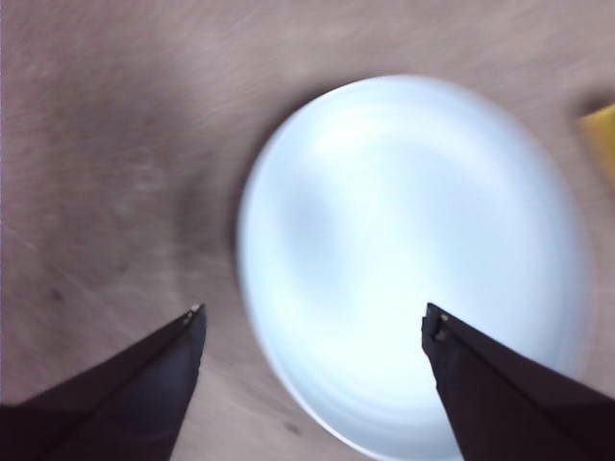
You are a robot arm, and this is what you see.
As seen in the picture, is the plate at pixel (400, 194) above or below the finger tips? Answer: above
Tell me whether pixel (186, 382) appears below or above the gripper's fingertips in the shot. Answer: below
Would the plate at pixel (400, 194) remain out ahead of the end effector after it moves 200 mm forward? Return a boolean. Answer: false
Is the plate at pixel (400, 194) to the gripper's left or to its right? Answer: right
